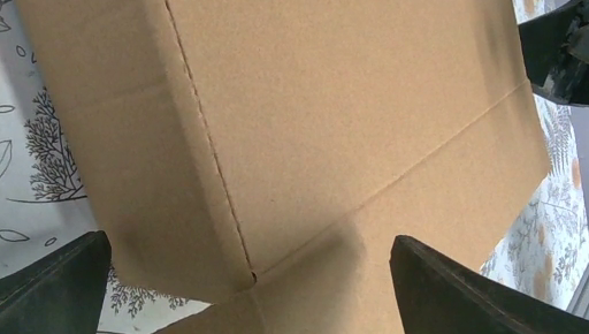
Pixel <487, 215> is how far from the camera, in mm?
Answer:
approximately 247 mm
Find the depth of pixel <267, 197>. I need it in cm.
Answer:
approximately 13 cm
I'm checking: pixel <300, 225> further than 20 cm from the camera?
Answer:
nope
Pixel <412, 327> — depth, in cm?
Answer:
approximately 13 cm
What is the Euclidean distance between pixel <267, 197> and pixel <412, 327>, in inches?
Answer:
approximately 2 in
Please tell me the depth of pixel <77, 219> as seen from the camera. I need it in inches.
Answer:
approximately 6 in
